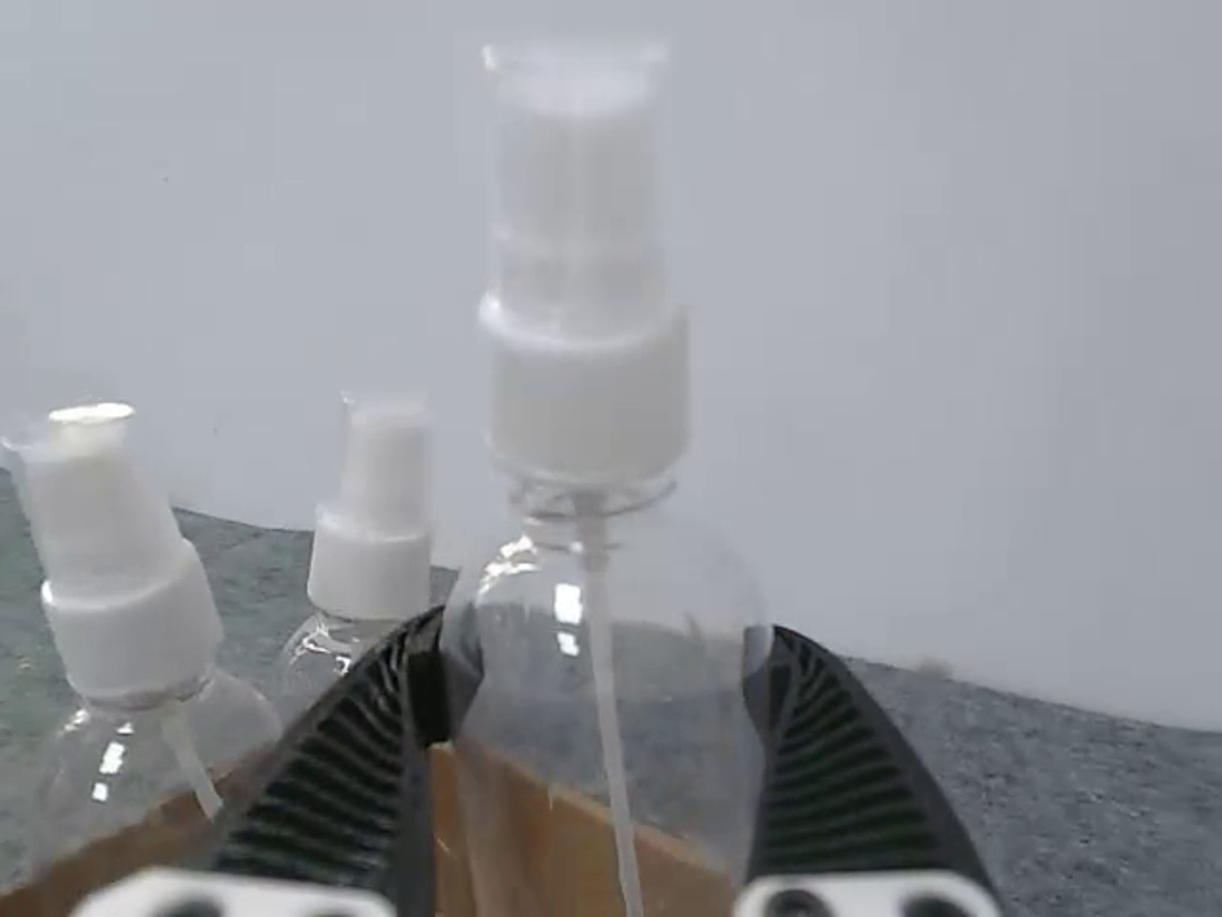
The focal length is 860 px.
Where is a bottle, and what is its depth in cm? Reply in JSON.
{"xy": [367, 587], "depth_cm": 16.6}
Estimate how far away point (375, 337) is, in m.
0.406
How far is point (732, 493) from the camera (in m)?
0.378
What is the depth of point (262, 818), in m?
0.084
